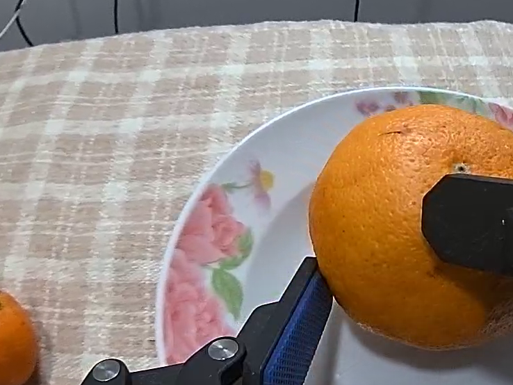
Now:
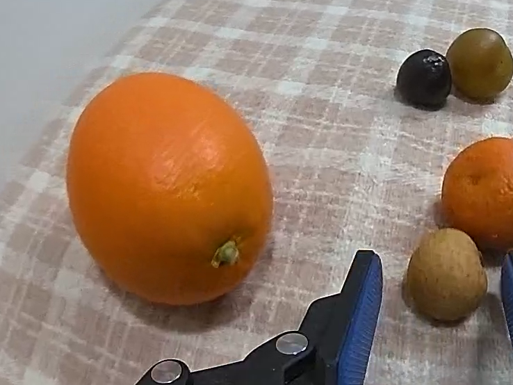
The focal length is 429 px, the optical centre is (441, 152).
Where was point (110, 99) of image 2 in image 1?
out of view
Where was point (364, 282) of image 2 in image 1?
on the gripper
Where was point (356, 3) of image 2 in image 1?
out of view
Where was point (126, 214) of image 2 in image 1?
out of view
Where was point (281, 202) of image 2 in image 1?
out of view
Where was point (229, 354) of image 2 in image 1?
out of view
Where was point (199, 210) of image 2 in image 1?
out of view
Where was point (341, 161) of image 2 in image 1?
out of view
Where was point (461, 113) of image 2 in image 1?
out of view
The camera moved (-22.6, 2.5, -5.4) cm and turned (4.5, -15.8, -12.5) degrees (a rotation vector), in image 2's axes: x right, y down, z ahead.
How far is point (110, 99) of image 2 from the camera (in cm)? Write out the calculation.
In image 1: out of view, so can't triangulate
Depth by eye: about 9.3 cm
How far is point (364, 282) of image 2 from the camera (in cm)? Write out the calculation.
In image 1: it moves with the camera, so can't triangulate
Depth by eye: about 10.8 cm
